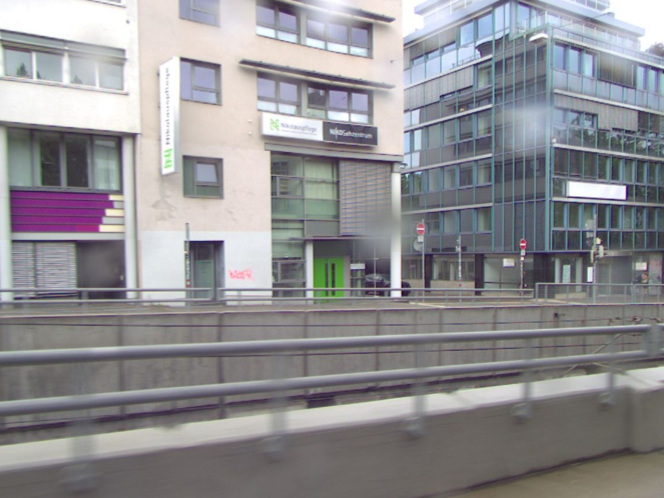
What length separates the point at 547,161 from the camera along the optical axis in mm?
38105

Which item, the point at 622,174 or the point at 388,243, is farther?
the point at 622,174

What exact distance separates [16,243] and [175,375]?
12714mm

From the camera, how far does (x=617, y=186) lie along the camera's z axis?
4259 cm

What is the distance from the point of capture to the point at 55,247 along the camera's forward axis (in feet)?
69.5

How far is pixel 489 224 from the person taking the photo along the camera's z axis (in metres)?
41.1

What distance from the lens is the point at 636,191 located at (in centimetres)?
4452

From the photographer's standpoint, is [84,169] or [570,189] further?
[570,189]

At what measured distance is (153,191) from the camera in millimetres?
22609

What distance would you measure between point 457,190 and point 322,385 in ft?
105

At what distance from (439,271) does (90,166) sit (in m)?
33.6

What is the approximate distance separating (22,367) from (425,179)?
1561 inches

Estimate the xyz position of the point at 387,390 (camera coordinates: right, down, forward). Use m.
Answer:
(1.29, 3.20, 14.21)

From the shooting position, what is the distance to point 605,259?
1680 inches

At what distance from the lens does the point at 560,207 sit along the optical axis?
3910cm

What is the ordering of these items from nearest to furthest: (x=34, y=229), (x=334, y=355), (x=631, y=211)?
(x=334, y=355) < (x=34, y=229) < (x=631, y=211)

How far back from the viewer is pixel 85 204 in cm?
2176

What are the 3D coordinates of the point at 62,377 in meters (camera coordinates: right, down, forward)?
(-4.62, 2.10, 9.79)

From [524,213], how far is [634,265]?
1256 cm

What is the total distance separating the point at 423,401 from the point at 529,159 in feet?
88.6

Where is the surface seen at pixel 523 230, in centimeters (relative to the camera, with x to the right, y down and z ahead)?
(1119, -101, 3710)

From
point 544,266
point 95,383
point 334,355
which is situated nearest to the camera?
point 95,383

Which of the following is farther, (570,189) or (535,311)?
(570,189)
